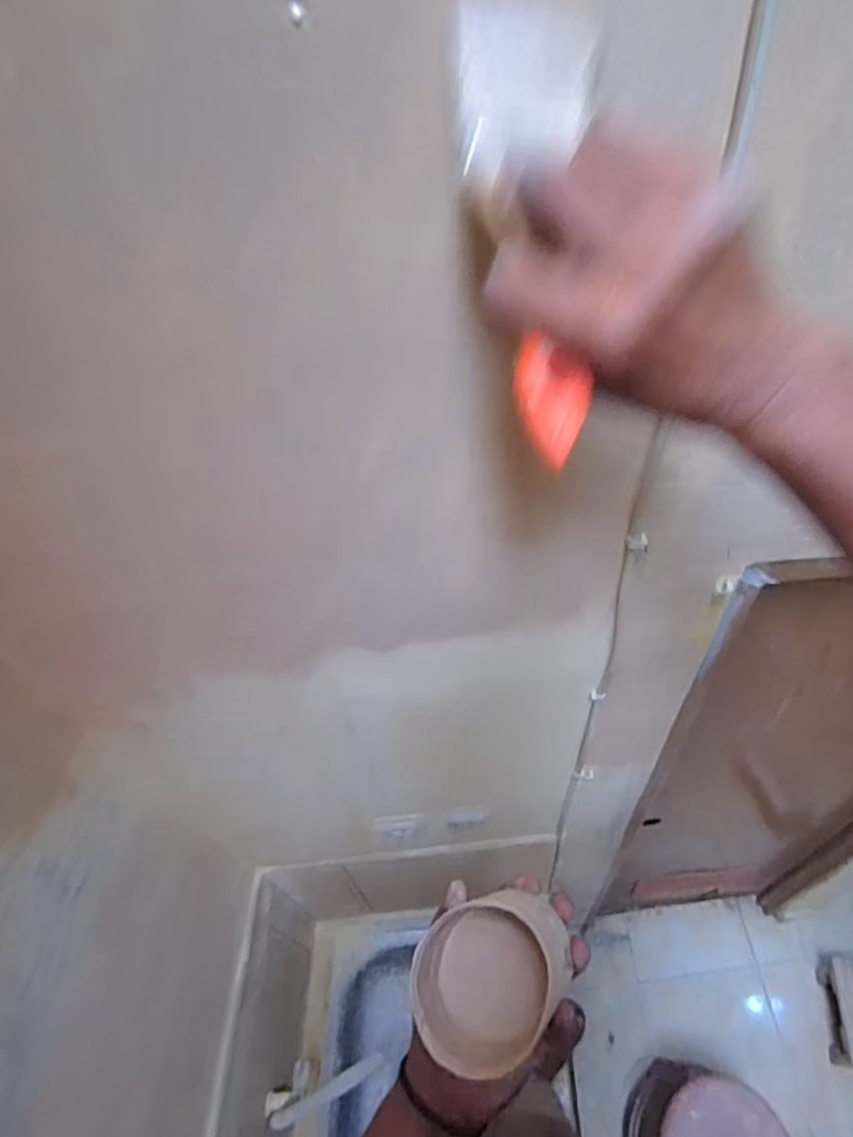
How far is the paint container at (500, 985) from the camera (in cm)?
38.6
